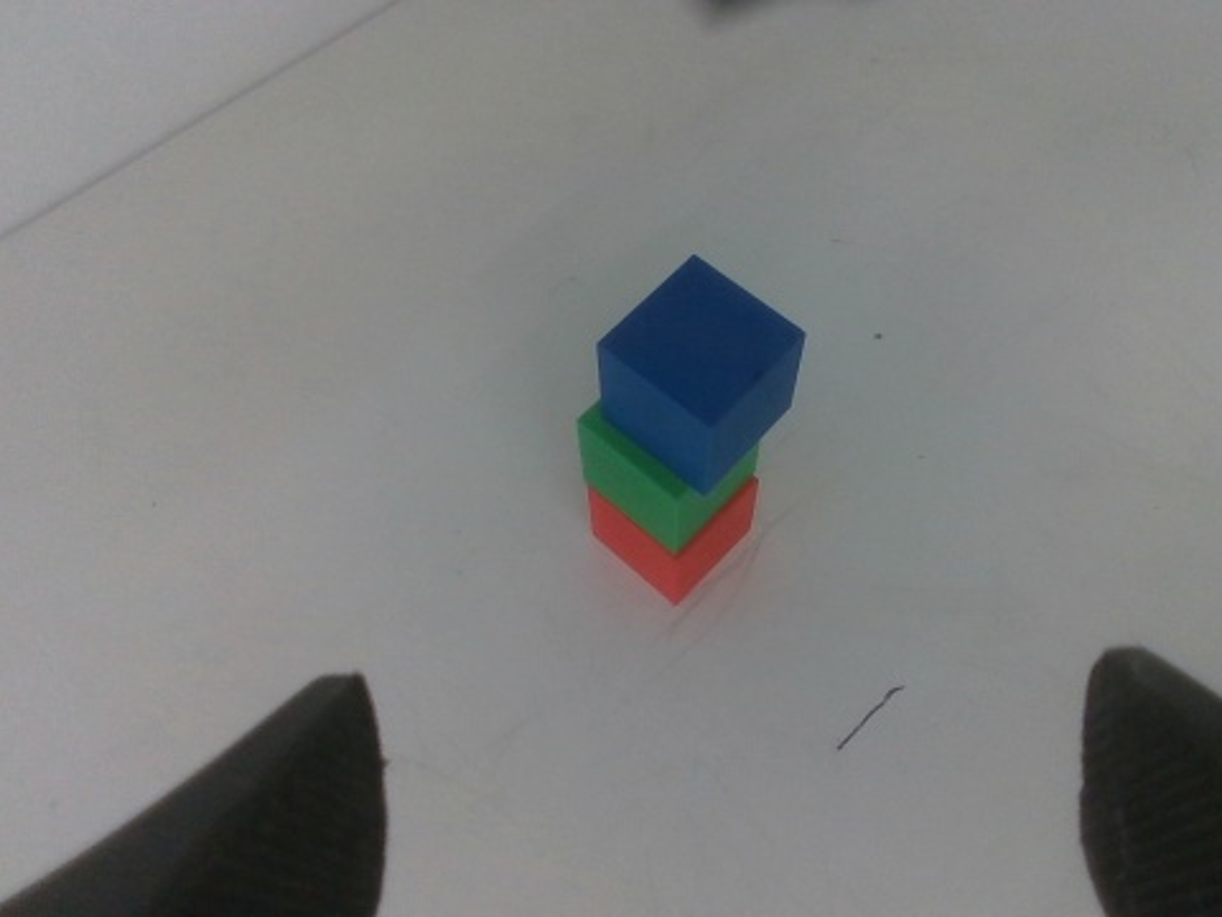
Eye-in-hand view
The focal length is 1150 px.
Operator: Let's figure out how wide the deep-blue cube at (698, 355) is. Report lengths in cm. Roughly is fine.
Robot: 6 centimetres
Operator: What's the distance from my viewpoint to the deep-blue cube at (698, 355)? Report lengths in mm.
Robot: 382 millimetres
